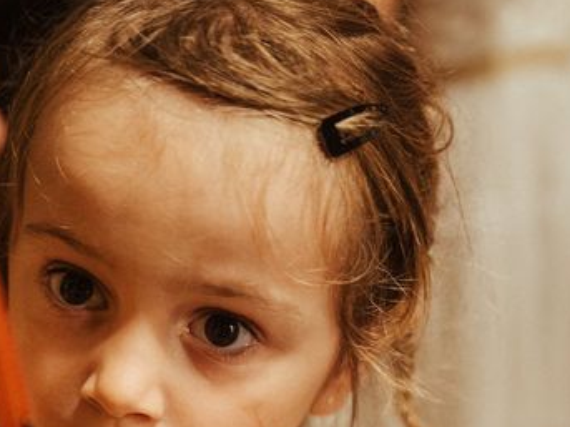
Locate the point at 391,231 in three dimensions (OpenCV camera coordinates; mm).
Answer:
(52, 9, 527)

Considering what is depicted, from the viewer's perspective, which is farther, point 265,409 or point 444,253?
point 444,253

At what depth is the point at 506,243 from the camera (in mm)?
877

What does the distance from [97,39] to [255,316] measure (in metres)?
0.15

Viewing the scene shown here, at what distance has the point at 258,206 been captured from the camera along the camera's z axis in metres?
0.45

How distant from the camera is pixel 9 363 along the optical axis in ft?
1.11

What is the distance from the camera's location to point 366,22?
53cm

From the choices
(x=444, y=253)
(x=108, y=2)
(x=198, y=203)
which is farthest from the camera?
(x=444, y=253)

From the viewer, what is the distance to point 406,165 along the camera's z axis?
522mm

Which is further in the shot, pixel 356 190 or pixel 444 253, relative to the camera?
pixel 444 253

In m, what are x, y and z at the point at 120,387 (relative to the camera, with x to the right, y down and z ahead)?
(-0.07, 0.07, 0.43)

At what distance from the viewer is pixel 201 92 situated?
458 mm

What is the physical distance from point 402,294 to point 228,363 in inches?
4.4

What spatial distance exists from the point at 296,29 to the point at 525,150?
1.42ft

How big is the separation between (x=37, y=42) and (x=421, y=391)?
0.29 metres

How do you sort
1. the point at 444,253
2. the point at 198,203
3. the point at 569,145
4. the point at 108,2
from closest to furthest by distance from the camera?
the point at 198,203 → the point at 108,2 → the point at 444,253 → the point at 569,145

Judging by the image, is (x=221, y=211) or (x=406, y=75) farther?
(x=406, y=75)

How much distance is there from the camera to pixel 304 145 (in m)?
0.47

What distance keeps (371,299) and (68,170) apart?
16cm

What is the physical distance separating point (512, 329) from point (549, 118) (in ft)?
0.57

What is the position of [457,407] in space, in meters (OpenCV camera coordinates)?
(0.14, 0.15, 0.87)

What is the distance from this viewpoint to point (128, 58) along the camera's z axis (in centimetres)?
47

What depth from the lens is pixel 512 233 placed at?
0.88 metres
